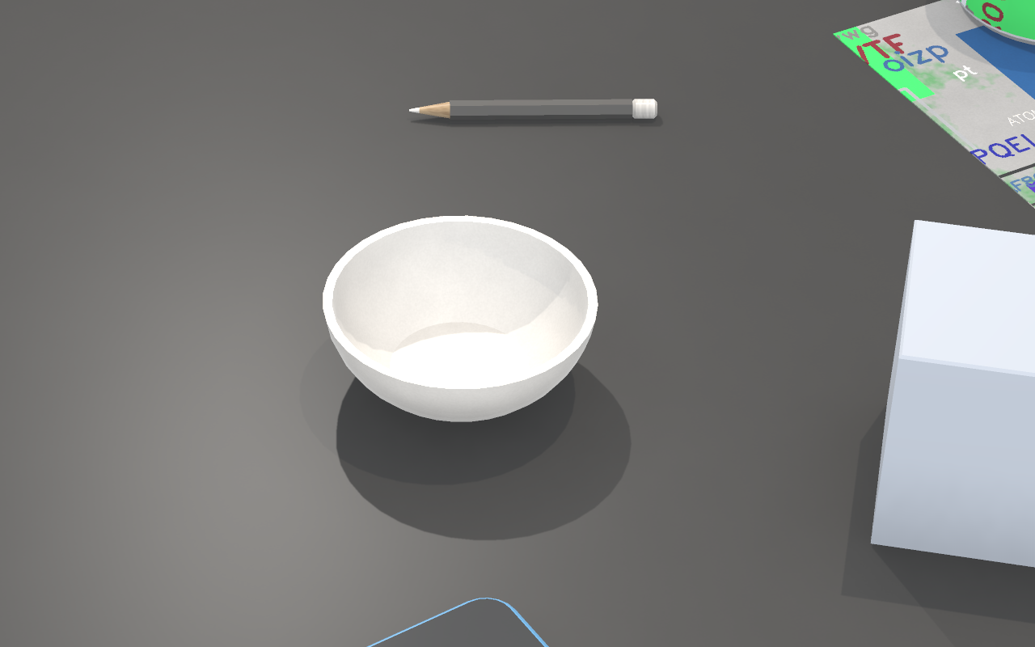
Query: Say the depth of the bowl located at (460, 315).
Result: About 34.4 inches.
Query: The pencil located at (542, 109) — depth?
Result: Roughly 38.0 inches from the viewpoint.
Query: Give the depth of the spot at (874, 203) relative to the camera.
Result: 36.8 inches from the camera.
Query: Given the spot at (959, 428) and the spot at (1015, 227), return the one closer to the camera.
Result: The nearer one is the spot at (959, 428).
